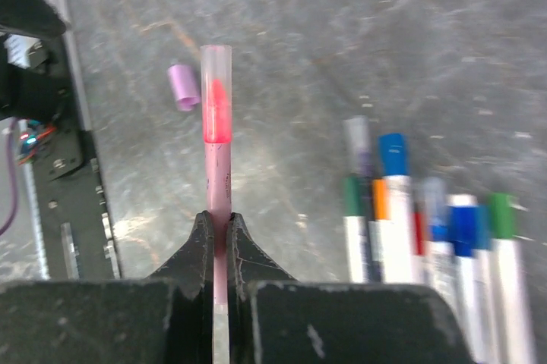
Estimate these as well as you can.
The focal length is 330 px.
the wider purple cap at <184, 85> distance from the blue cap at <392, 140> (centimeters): 20
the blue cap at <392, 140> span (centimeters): 3
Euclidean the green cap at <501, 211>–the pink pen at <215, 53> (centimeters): 21
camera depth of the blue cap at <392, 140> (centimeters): 23
